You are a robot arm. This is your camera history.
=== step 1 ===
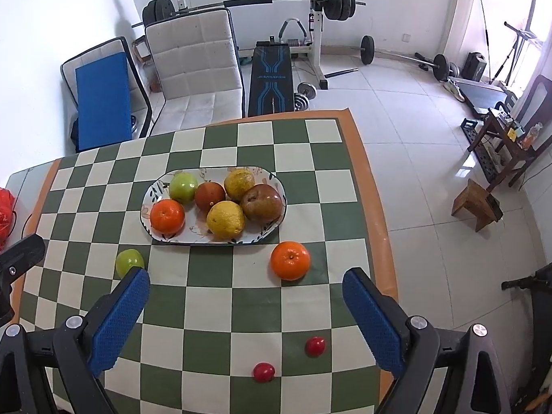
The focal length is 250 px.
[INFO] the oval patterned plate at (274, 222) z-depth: 415 mm
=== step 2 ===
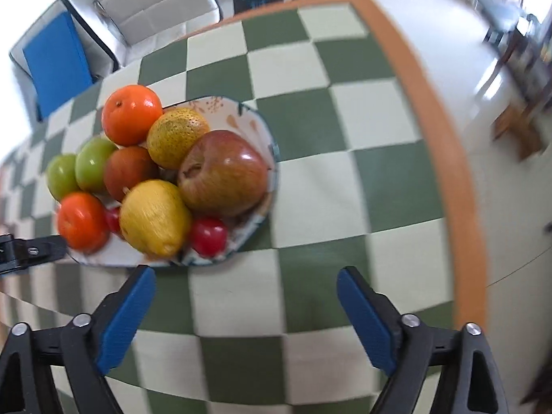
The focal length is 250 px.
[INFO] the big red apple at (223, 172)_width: 57 mm
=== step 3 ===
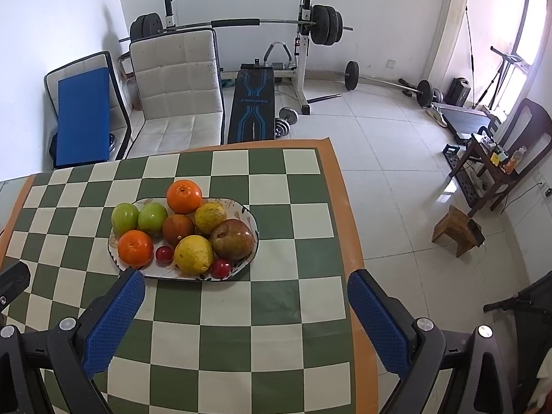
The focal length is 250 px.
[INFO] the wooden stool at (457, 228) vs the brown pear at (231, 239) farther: the wooden stool
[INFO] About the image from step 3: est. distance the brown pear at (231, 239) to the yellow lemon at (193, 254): 60 mm
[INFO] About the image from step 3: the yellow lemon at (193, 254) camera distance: 350 mm
